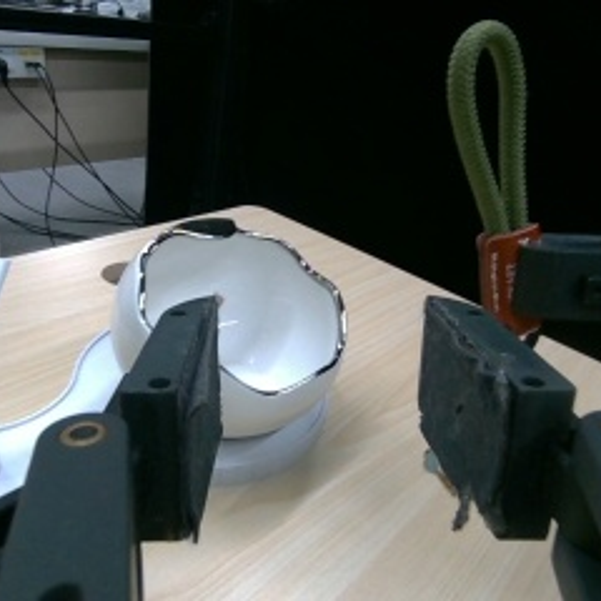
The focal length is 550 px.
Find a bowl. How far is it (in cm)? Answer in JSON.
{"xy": [284, 324], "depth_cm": 36.4}
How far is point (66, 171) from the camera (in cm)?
203.1
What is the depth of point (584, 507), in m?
0.068
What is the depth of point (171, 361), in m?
0.080
